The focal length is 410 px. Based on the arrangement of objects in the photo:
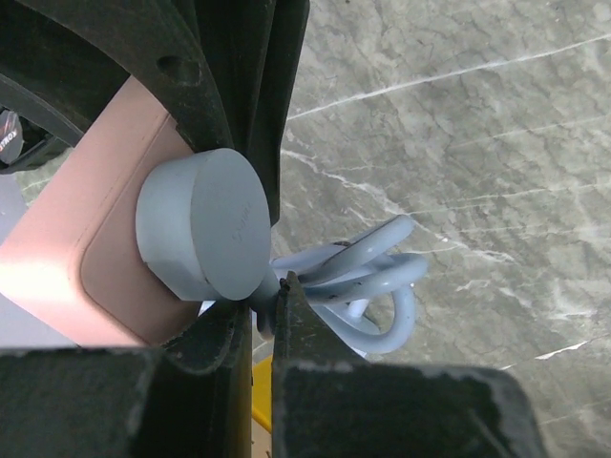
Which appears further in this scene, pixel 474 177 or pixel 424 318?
pixel 424 318

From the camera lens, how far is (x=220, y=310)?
102 mm

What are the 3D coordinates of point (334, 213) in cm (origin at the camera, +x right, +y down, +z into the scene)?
(2.0, -1.1, 28.8)

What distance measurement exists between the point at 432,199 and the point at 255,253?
0.18 meters

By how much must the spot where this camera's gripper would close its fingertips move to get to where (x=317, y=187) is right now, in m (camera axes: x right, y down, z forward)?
(0.020, -0.048, 0.143)

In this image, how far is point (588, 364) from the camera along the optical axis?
0.23 metres

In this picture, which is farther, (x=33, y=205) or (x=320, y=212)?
(x=320, y=212)

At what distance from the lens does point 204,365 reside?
0.07 m

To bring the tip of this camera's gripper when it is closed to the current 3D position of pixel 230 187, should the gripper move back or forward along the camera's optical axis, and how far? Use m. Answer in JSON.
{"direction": "back", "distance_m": 0.050}

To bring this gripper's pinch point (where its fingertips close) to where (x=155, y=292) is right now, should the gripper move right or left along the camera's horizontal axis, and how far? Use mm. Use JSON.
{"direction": "left", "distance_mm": 23}

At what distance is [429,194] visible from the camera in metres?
0.26

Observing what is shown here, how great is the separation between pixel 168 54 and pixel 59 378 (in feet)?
0.21

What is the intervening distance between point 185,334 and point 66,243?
1.19 inches

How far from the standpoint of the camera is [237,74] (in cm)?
10.9

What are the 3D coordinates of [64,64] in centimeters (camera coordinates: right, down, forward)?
(-6.3, -4.3, 10.4)

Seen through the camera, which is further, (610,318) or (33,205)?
(610,318)

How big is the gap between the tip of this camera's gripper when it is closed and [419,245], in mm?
144

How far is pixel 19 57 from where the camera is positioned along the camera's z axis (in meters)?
0.09

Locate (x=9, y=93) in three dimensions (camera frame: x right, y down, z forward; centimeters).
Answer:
(-7.3, -3.3, 9.7)

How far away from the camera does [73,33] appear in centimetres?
10.6

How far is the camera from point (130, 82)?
0.377 feet

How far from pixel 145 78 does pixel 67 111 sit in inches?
1.41

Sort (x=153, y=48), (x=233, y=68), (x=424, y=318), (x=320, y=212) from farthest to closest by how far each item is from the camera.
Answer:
(x=320, y=212) > (x=424, y=318) > (x=233, y=68) > (x=153, y=48)

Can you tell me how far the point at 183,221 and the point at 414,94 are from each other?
0.692ft

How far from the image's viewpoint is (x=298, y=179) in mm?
297

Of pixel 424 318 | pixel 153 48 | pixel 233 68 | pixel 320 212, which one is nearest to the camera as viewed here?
pixel 153 48
